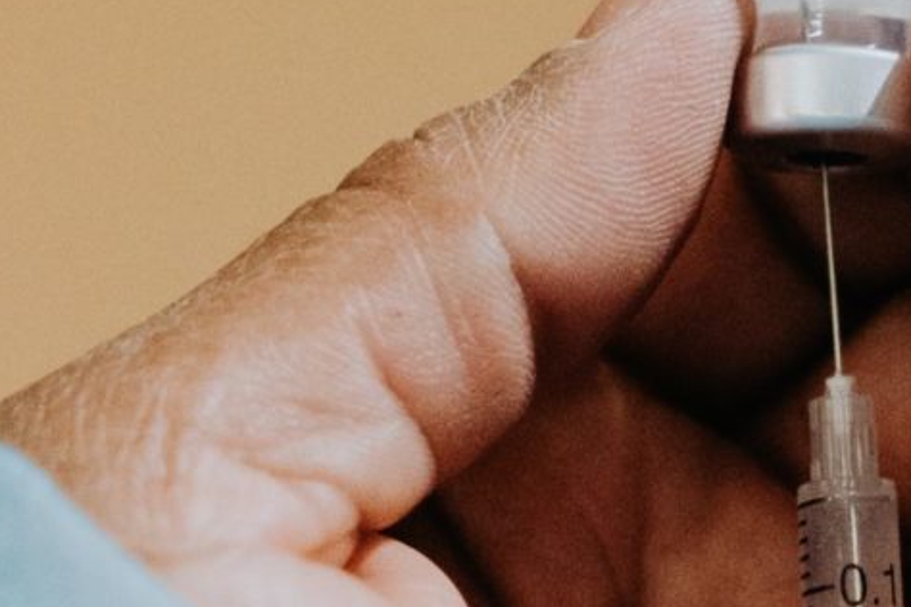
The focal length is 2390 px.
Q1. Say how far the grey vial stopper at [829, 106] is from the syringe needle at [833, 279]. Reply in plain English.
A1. It's about 1.5 cm.

